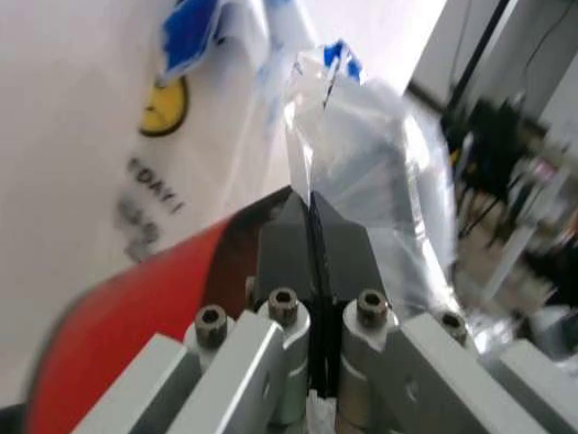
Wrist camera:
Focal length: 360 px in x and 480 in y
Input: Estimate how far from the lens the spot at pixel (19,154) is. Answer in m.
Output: around 0.325m
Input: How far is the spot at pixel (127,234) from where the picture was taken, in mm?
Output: around 402mm
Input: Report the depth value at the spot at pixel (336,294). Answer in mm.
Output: around 96mm
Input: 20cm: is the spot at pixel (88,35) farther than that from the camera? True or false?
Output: true
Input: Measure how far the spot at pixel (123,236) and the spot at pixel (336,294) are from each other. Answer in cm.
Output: around 36.8cm
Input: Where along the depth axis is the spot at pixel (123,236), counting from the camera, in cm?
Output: around 40.3cm
